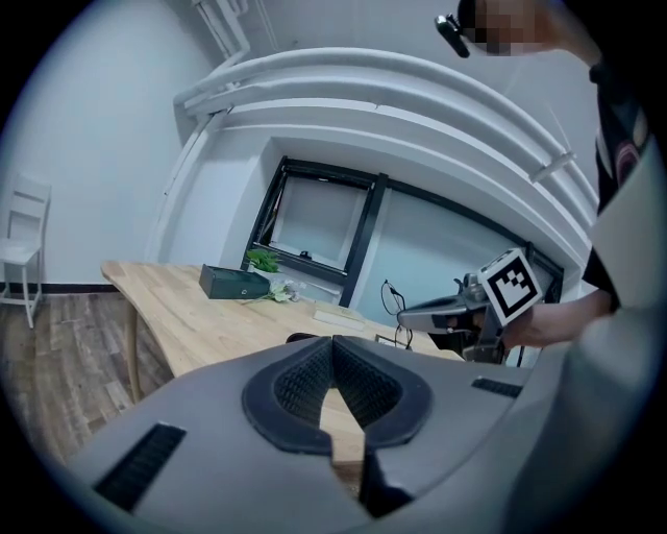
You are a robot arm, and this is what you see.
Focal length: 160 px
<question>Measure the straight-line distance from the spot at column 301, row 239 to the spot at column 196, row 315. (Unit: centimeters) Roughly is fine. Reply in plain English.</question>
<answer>The spot at column 301, row 239 and the spot at column 196, row 315 are 118 cm apart.</answer>
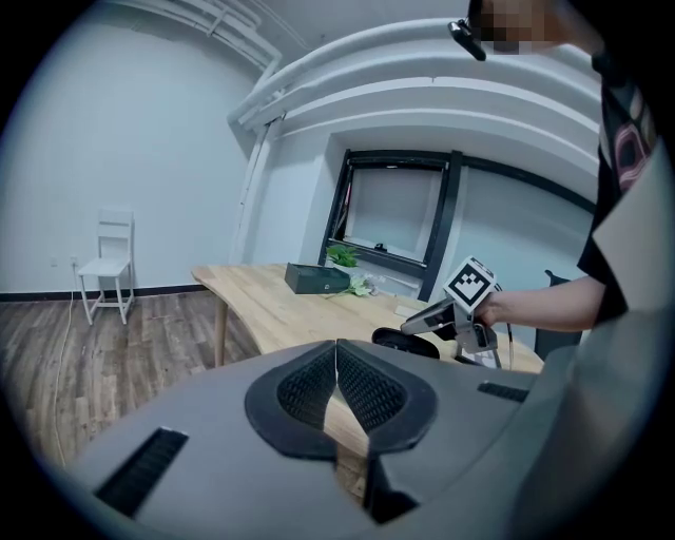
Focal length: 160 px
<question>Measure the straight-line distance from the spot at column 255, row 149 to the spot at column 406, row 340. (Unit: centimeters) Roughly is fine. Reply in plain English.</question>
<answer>The spot at column 255, row 149 and the spot at column 406, row 340 are 195 cm apart.</answer>
